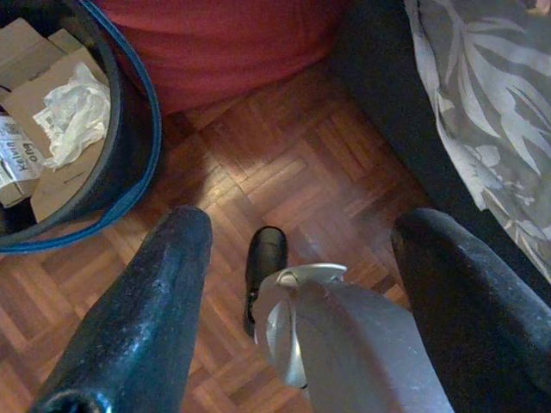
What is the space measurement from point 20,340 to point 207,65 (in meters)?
0.582

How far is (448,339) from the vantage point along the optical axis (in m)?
0.074

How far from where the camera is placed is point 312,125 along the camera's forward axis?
0.641m

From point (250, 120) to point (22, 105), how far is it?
345 mm

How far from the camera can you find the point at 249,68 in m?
0.549

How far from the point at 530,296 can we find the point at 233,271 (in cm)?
59.2

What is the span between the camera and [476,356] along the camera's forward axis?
2.54 inches

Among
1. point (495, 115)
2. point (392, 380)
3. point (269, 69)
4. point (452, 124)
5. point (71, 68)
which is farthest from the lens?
point (269, 69)

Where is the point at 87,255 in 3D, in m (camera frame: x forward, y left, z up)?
(0.625, 0.337, -0.092)

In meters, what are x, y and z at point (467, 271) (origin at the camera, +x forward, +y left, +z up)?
(0.070, -0.039, -0.014)

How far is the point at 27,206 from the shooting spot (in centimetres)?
48.3

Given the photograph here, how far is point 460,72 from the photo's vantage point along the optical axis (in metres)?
0.355

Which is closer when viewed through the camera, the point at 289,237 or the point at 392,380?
the point at 392,380

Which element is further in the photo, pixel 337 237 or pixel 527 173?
pixel 337 237

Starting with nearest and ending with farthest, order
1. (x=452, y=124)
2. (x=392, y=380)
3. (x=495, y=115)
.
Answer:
(x=392, y=380)
(x=495, y=115)
(x=452, y=124)

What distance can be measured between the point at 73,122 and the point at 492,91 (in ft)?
1.616

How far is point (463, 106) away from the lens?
0.374 meters

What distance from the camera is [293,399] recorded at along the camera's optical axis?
24.58 inches

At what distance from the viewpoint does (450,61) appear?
0.359m

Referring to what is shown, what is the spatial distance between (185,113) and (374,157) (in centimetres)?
35.8

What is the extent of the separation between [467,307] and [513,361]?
12mm

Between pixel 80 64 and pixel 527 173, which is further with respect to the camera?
pixel 80 64

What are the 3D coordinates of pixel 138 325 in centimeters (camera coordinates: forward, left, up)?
(5.7, 2.2, -2.0)
